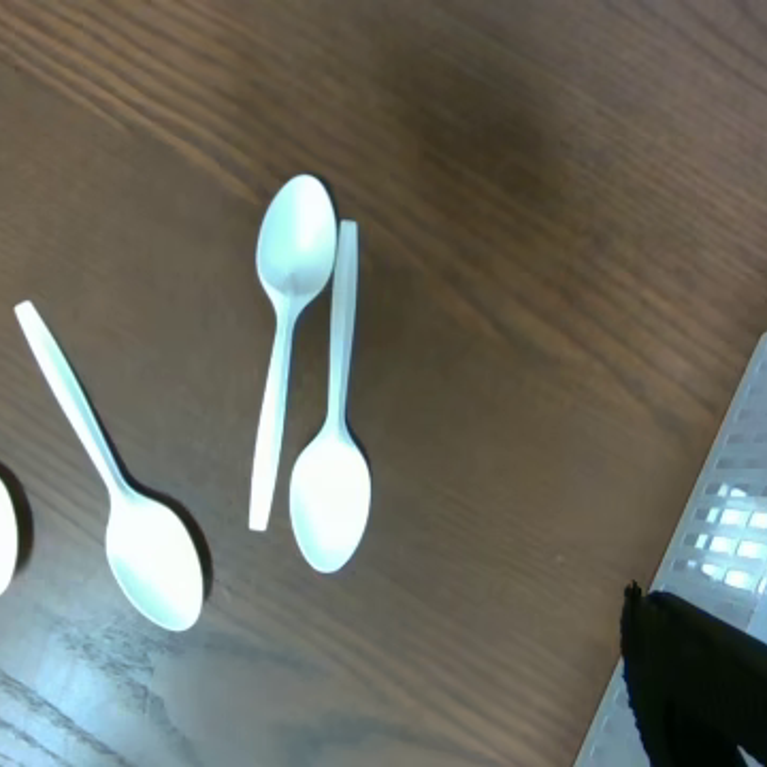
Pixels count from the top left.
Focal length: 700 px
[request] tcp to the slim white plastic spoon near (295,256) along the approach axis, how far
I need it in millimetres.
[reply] Counting only the direction the gripper points, the slim white plastic spoon near (295,256) is ahead of the jaw tips by 252 millimetres.
